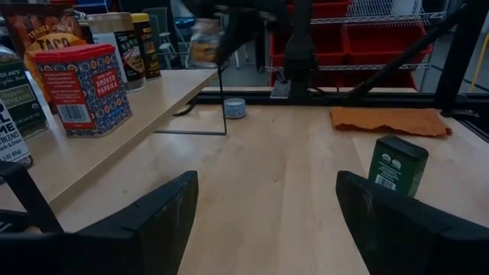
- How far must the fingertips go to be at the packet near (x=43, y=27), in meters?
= 0.352
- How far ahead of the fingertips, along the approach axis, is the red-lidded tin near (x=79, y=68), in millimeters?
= 133
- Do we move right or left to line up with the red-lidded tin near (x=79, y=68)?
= left
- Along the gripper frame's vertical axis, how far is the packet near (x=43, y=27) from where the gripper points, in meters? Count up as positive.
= 0.083
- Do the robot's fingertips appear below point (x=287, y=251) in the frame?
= no
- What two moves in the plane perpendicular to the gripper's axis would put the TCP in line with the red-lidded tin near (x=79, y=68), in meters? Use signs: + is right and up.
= (-0.162, 0.041)
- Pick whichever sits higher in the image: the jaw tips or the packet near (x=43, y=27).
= the packet near (x=43, y=27)
